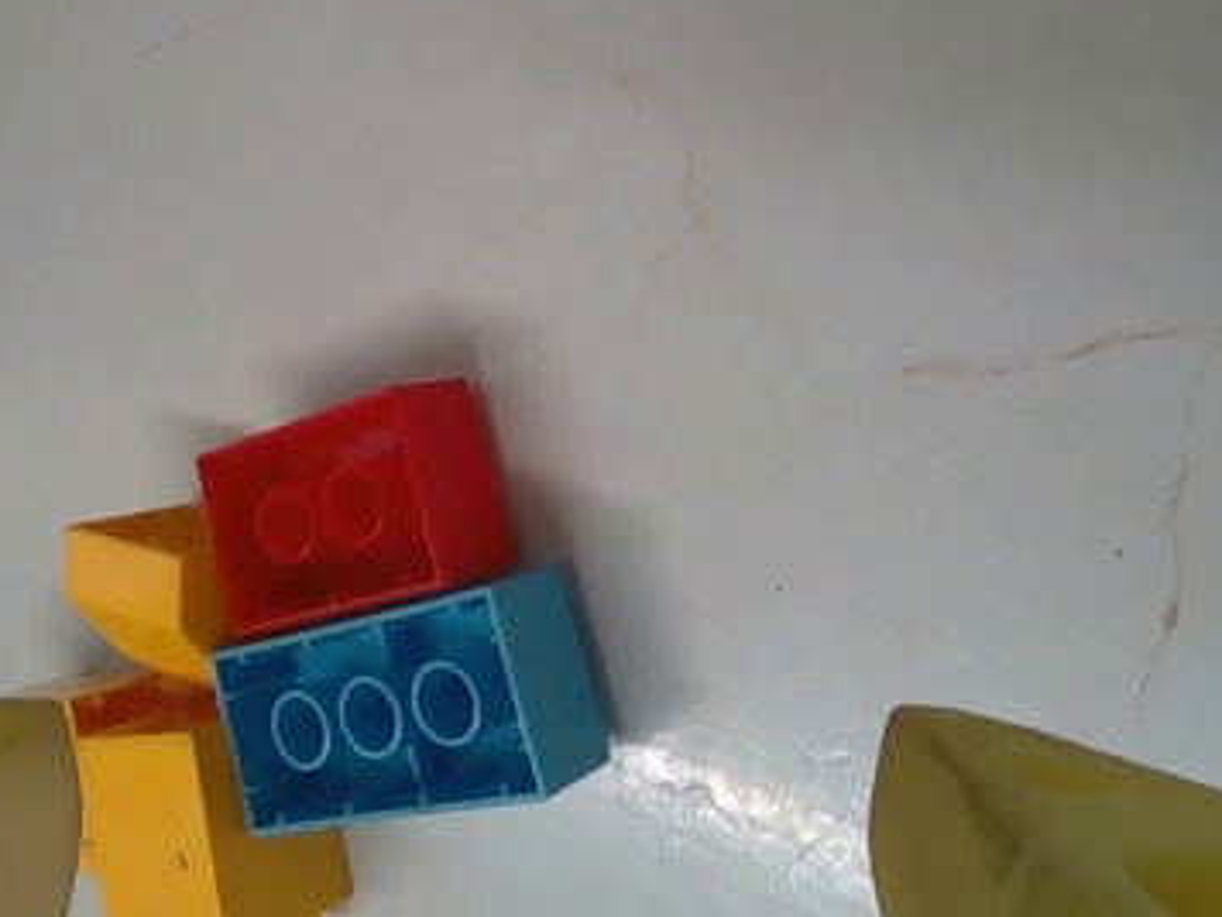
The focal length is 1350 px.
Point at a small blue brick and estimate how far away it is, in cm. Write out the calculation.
Location: (451, 702)
Edge pixels: (386, 612), (436, 809)
Span in pixels = √((436 − 386)² + (809 − 612)²) = 203 px
True span ≈ 3.1 cm
Distance from the camera = focal length × true span ÷ span in pixels = 1350 × 3.1 ÷ 203 = 20.6 cm
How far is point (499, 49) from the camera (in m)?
0.225
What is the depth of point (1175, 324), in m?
0.165
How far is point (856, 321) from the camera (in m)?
0.189
